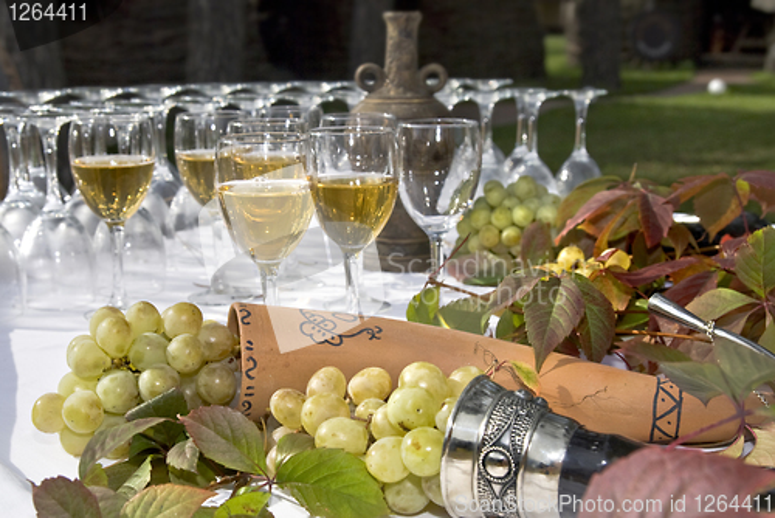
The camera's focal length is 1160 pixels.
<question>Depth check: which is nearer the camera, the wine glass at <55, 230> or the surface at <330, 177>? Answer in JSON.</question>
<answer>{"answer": "surface at <330, 177>"}</answer>
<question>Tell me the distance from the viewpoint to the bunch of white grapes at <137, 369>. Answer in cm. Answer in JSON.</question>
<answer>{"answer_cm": 72.0}</answer>
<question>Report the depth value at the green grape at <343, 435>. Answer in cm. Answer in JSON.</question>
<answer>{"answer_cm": 62.2}</answer>
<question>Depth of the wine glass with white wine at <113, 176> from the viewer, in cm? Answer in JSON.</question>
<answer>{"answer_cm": 91.5}</answer>
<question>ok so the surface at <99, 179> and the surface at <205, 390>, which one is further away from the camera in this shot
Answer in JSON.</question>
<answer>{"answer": "surface at <99, 179>"}</answer>
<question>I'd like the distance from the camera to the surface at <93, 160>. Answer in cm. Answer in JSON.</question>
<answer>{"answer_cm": 92.2}</answer>
